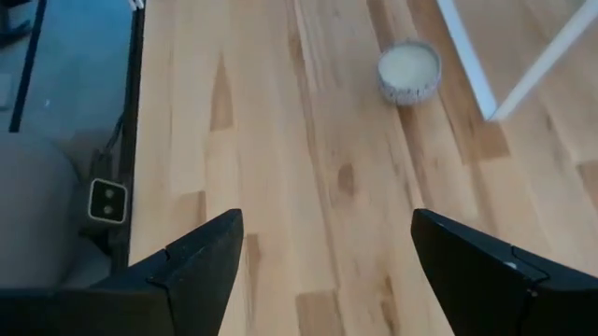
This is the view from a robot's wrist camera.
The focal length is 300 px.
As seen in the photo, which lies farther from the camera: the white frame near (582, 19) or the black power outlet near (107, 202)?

It's the black power outlet.

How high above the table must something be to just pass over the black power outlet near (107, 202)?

It reaches 5.1 cm.

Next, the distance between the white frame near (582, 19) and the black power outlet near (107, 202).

Around 41.1 cm.

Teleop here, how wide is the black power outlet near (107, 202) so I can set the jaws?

Roughly 3.8 cm.

